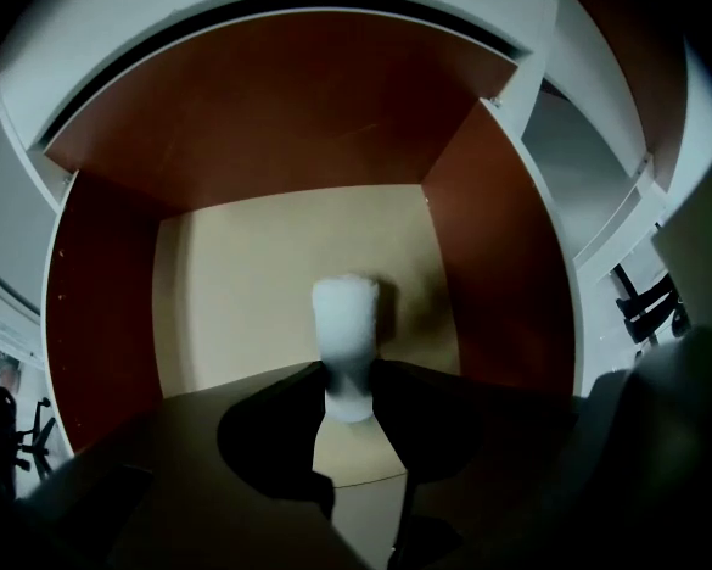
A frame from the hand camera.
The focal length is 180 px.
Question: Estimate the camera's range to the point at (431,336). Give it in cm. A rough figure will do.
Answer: Close to 15 cm.

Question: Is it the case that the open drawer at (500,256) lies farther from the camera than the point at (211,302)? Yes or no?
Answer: no

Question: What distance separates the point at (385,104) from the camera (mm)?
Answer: The point at (385,104) sits about 82 mm away.

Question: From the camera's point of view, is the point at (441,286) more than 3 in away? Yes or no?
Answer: yes

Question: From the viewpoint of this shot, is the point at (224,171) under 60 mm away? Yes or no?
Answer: no

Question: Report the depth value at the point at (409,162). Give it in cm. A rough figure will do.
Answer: Depth: 14 cm.

